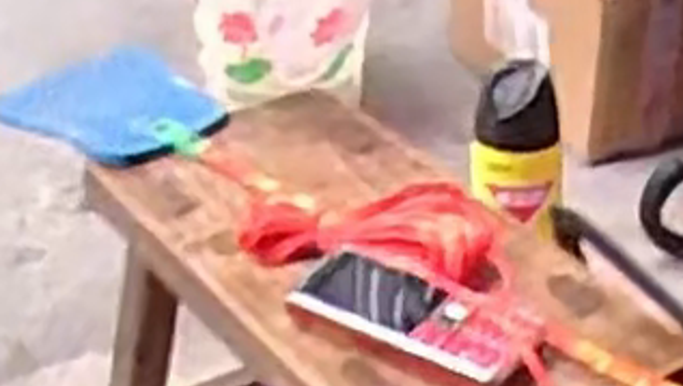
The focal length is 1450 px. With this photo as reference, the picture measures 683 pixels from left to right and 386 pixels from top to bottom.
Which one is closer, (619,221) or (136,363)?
(136,363)

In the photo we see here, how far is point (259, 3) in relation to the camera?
1410 mm

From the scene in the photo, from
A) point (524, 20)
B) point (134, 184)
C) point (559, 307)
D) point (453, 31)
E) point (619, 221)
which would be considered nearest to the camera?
point (559, 307)

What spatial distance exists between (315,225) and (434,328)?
0.338ft

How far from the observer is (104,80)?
89.9 cm

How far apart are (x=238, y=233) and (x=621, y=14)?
0.583 m

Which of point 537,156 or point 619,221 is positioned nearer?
point 537,156

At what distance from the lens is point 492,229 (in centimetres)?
77.4

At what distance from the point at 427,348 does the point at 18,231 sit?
2.625 feet

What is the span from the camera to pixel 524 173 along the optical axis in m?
1.022

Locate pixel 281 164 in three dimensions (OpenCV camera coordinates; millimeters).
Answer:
(-37, -17, 883)

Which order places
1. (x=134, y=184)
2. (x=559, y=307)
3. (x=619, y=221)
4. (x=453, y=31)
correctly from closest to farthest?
(x=559, y=307) → (x=134, y=184) → (x=619, y=221) → (x=453, y=31)

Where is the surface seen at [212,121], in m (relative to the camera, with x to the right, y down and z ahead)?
(-0.081, -0.044, 0.903)

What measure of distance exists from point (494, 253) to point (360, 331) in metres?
0.104

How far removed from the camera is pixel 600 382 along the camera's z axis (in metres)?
0.694

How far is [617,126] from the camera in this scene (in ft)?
4.657

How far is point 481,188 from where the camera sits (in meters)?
1.044

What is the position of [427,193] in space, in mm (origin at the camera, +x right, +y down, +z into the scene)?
(47, 0, 786)

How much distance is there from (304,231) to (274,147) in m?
0.125

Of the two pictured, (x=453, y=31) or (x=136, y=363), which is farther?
(x=453, y=31)

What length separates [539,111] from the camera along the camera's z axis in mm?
1006

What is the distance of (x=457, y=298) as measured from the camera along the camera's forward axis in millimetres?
720

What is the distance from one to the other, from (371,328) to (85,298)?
1.910 ft
